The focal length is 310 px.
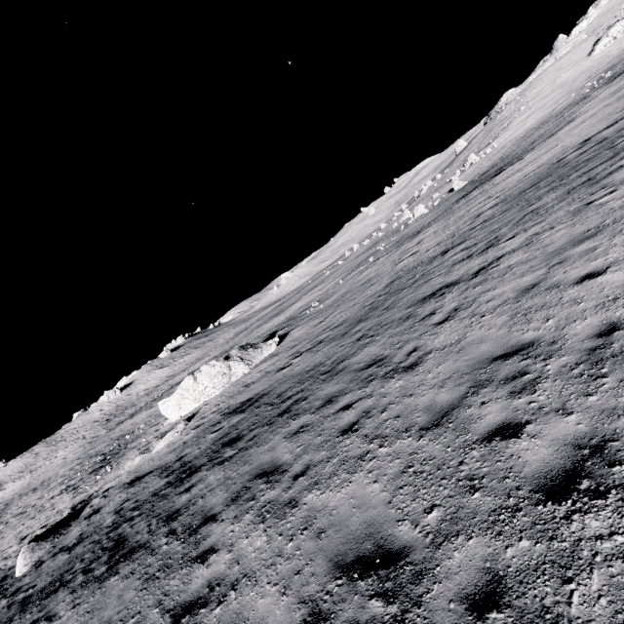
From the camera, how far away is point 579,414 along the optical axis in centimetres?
376

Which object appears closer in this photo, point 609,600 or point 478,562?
point 609,600

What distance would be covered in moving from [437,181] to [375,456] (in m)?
73.2

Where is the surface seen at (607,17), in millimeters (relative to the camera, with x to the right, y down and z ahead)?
(62300, -62095, 65688)

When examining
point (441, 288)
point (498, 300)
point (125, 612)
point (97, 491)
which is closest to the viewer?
point (125, 612)

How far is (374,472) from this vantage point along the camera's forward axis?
5.10 metres

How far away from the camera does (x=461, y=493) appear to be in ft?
12.5

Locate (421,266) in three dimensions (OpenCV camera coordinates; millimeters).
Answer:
(5592, -2311, 15906)

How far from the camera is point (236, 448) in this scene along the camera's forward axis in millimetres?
10203

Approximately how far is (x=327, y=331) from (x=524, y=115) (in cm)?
6273

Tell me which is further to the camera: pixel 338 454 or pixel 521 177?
pixel 521 177

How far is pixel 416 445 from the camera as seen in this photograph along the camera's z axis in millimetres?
5055

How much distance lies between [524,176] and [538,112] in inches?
1719

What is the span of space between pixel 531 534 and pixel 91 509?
1888 centimetres

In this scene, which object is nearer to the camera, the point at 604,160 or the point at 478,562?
the point at 478,562

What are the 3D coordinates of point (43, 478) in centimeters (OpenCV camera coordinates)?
(-3767, 2331, 4375)

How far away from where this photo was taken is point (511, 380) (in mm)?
5012

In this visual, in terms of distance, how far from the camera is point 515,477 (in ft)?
11.7

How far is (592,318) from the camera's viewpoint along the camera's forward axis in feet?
16.7

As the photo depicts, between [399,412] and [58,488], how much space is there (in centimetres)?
3598

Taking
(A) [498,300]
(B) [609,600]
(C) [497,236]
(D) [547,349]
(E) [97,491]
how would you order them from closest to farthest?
1. (B) [609,600]
2. (D) [547,349]
3. (A) [498,300]
4. (C) [497,236]
5. (E) [97,491]

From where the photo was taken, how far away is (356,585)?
3.62 m

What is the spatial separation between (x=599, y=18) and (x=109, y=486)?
119 meters
